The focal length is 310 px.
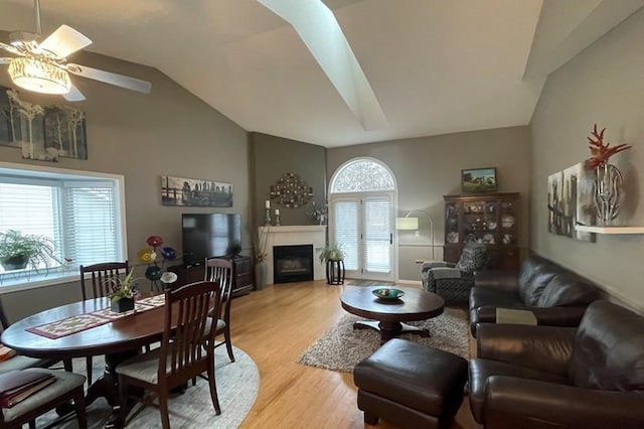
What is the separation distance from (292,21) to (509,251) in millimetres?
4912

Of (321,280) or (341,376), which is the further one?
(321,280)

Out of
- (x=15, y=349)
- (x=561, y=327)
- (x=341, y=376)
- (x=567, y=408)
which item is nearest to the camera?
(x=567, y=408)

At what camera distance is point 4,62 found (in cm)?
205

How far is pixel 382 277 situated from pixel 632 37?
531cm

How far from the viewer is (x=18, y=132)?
3.22m

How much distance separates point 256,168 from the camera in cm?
637

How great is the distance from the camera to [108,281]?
10.4 feet

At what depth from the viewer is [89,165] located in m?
3.78

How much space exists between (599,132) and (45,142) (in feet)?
18.3

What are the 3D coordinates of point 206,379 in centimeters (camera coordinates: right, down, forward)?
(-99, 142, 264)

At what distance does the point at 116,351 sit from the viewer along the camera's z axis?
1906 millimetres

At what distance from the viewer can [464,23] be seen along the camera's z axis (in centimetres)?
329

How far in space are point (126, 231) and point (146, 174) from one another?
85cm

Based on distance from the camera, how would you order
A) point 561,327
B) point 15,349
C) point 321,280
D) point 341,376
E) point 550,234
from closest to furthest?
1. point 15,349
2. point 561,327
3. point 341,376
4. point 550,234
5. point 321,280

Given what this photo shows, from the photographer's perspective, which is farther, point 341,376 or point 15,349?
point 341,376

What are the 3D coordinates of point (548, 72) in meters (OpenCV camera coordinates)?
(2.93, -1.84, 3.96)

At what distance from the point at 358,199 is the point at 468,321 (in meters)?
3.53

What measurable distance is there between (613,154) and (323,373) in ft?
9.74

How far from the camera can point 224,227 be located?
17.9 feet

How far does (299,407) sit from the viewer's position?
7.89 ft

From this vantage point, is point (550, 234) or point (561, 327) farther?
point (550, 234)

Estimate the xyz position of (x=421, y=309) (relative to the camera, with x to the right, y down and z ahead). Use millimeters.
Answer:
(1027, 985, 3180)
